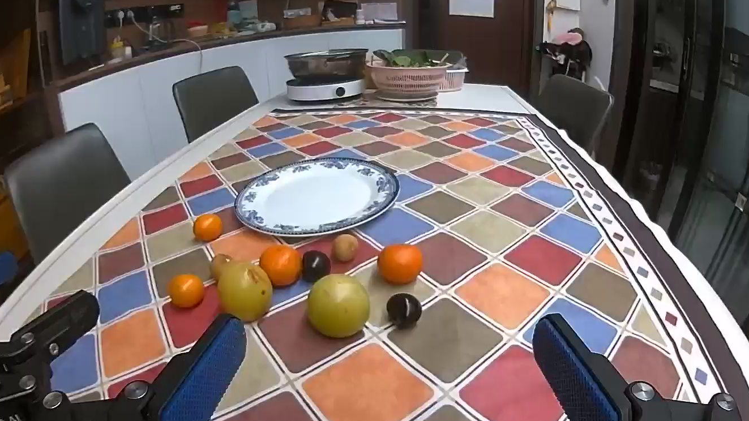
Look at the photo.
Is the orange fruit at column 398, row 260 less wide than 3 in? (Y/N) Y
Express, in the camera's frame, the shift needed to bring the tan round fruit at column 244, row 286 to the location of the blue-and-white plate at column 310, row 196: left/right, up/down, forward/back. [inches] Right: 0.3 in, up: 3.1 in, forward: 8.1 in
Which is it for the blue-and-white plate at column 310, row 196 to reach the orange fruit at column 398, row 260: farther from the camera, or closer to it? Closer
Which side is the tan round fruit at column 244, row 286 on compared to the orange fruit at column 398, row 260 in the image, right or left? Left
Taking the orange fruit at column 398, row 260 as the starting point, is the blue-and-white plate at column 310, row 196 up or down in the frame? Up
